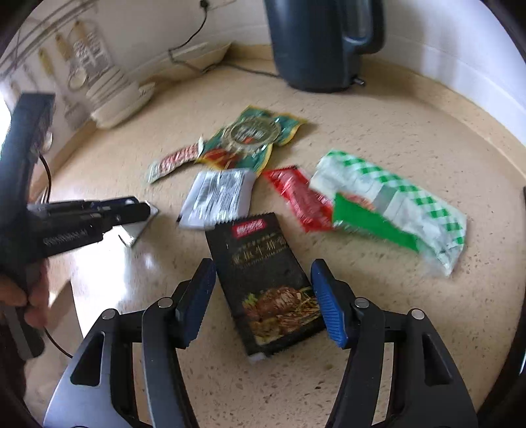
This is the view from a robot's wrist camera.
Input: If you sort the black sauce packet @ (271, 299) and the green snack wrapper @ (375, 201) by x ascending, which is at index 0, the green snack wrapper or the black sauce packet @ (271, 299)?
Output: The black sauce packet
Input: Sorting detections by x ascending, would the green snack wrapper come after or before an object sitting exactly at the image centre?
Output: After
